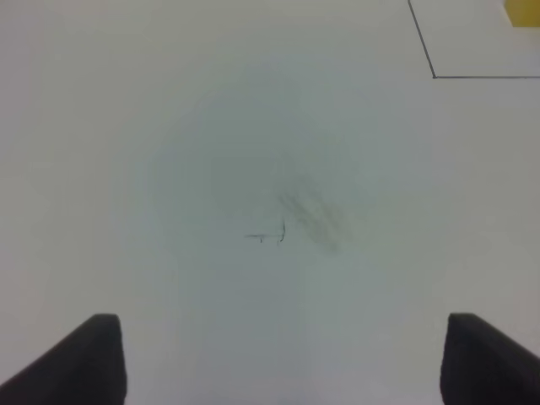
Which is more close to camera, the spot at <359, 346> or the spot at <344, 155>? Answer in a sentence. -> The nearer to the camera, of the spot at <359, 346> and the spot at <344, 155>, is the spot at <359, 346>.
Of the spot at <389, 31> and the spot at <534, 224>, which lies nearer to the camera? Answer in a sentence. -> Depth-wise, of the spot at <389, 31> and the spot at <534, 224>, the nearer is the spot at <534, 224>.
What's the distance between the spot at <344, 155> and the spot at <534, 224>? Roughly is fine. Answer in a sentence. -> The spot at <344, 155> and the spot at <534, 224> are 160 mm apart.
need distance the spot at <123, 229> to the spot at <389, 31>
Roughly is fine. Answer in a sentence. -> The estimated distance from the spot at <389, 31> to the spot at <123, 229> is 340 mm.
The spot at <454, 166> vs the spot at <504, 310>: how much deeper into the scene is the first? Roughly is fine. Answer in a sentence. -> How much farther the spot at <454, 166> is than the spot at <504, 310> from the camera: 71 mm.
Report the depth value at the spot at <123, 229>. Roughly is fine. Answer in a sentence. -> From the viewpoint of this photo, the spot at <123, 229> is 403 mm away.
